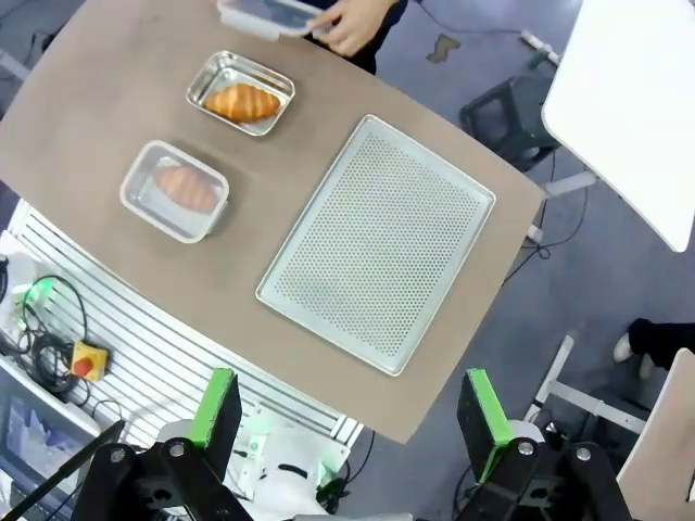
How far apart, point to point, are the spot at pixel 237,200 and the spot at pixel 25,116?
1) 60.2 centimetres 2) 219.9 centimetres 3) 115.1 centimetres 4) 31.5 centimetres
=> 1)
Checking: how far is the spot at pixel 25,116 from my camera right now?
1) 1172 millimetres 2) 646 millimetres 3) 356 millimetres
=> 2)
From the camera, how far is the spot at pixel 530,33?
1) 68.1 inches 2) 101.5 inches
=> 1)
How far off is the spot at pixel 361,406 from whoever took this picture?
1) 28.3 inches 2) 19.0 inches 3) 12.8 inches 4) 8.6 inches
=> 1)
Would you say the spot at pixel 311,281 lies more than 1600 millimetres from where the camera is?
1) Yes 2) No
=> 2)
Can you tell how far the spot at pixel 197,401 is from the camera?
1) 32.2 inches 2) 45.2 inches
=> 1)
